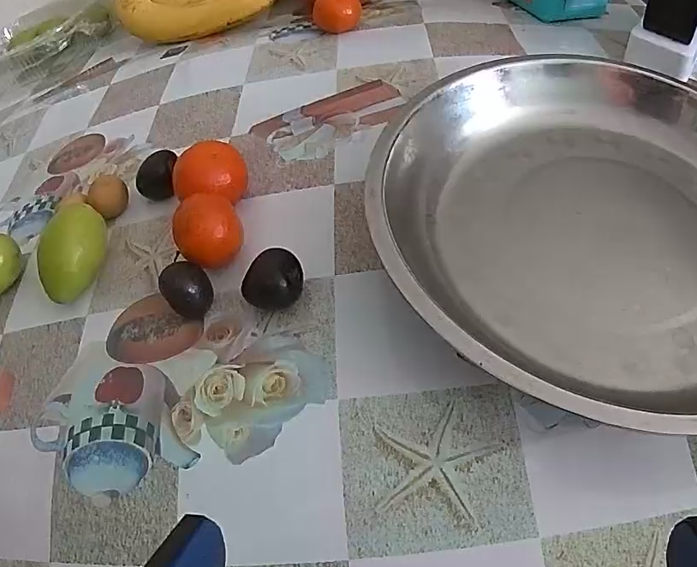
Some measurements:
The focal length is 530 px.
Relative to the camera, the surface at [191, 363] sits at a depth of 0.219 m.
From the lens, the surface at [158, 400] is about 0.210 m away.
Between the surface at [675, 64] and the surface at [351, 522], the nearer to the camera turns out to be the surface at [351, 522].
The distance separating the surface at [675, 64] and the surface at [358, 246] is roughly 0.264 m.
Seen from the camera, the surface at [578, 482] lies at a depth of 0.162 m.
